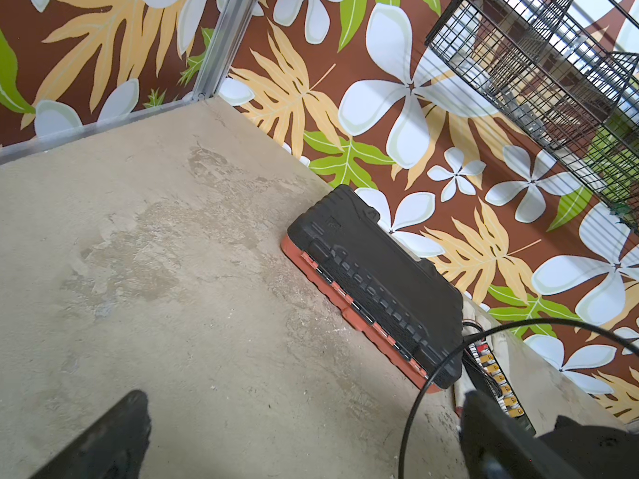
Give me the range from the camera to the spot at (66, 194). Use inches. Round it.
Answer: I'd estimate 11 inches.
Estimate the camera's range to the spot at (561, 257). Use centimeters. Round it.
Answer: Roughly 65 centimeters from the viewpoint.
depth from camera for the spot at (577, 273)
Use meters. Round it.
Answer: Roughly 0.66 meters from the viewpoint.
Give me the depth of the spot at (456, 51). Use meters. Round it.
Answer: It's 0.47 meters away.
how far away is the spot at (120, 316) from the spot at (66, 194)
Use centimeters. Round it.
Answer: About 13 centimeters apart.
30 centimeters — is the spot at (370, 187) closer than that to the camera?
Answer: No
